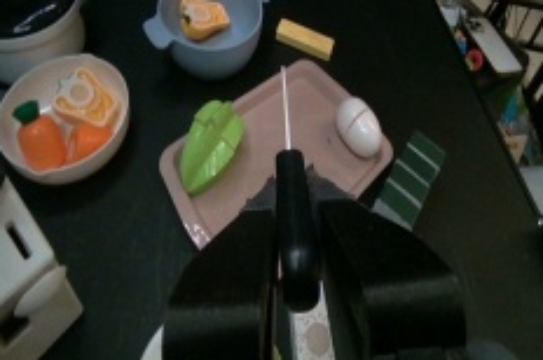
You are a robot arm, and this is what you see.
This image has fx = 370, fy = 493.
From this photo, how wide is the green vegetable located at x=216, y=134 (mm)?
47 millimeters

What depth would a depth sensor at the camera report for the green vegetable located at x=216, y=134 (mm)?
346 millimeters

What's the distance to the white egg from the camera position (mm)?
380 millimeters

